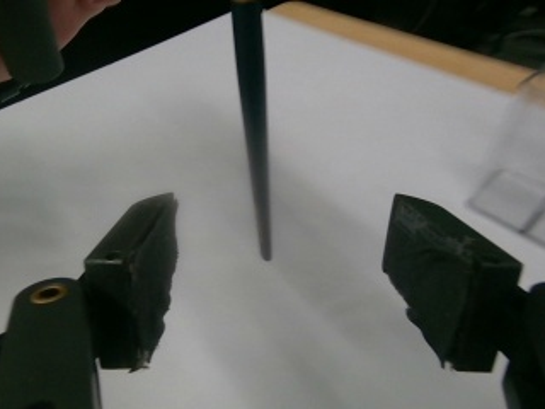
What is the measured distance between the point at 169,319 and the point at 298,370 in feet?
0.292

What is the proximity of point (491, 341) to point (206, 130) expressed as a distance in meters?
0.334

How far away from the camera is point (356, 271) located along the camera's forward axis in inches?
10.15

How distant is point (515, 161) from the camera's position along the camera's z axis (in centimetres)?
25.1

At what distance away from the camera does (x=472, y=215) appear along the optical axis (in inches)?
11.25

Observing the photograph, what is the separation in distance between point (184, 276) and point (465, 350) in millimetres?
213

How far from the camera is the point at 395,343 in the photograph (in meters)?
0.225

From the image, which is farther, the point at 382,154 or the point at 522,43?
the point at 522,43

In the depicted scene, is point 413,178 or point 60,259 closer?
point 60,259

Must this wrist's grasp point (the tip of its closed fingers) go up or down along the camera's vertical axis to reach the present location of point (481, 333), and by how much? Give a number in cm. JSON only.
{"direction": "down", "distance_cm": 1.8}

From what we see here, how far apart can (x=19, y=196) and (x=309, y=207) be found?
265 millimetres

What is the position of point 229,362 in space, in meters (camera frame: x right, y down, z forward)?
(-0.026, 0.095, 0.221)

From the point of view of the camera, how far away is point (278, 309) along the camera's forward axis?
9.53 inches

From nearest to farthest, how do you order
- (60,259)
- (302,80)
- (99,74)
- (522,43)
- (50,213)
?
(60,259)
(50,213)
(302,80)
(99,74)
(522,43)

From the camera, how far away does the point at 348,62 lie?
447 mm

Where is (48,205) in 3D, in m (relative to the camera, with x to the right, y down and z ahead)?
(-0.201, 0.001, 0.317)

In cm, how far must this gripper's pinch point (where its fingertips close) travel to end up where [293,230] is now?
17.3

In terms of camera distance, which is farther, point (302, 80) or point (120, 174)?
point (302, 80)

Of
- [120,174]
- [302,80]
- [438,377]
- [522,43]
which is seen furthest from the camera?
[522,43]

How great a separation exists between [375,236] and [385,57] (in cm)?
26.9

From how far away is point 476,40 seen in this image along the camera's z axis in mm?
1632

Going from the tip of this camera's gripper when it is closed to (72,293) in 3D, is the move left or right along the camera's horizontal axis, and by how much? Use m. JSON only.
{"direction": "left", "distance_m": 0.036}

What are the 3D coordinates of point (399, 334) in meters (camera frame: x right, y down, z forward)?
(0.076, 0.078, 0.228)

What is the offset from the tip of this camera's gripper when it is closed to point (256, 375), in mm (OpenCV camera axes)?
(-10, 93, 103)

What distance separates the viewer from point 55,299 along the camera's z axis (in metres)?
0.062

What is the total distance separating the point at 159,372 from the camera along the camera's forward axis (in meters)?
0.218

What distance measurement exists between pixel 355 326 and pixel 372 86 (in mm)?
276
